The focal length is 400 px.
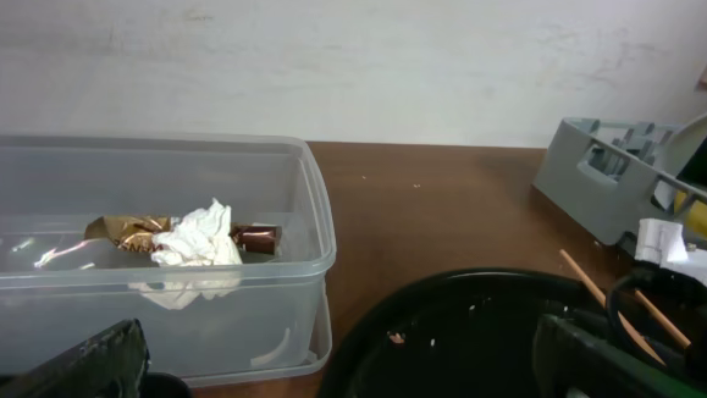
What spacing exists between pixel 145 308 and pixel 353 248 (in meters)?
0.234

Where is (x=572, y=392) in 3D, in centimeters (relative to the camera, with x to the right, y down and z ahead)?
(4.5, 4.0, 8.2)

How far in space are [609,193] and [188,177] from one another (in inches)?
18.42

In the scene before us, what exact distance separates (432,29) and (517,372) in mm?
479

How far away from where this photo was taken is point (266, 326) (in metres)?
0.233

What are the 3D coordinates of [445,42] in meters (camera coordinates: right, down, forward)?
(0.138, -0.237, 0.602)

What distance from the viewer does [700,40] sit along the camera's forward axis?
27.60 inches

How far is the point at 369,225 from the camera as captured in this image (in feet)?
1.481

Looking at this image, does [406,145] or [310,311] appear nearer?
[310,311]

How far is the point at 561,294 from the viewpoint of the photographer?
36.6 cm

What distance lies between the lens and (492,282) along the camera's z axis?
360mm

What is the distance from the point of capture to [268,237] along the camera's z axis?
0.349 meters

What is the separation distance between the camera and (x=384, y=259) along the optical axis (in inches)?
15.81

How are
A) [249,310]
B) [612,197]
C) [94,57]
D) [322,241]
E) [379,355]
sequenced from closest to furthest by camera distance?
[249,310], [322,241], [379,355], [612,197], [94,57]

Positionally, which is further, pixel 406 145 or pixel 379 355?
pixel 406 145

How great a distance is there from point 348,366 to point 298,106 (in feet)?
1.398

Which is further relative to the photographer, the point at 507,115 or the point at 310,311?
the point at 507,115

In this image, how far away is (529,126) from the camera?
714 millimetres

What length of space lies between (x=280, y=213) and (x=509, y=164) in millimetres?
427

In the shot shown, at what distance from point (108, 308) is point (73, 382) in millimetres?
150

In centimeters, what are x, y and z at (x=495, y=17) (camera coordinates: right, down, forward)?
(21.3, -27.4, 60.1)

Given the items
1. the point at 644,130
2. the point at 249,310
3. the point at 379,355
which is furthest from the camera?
the point at 644,130

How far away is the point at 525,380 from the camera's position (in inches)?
11.57
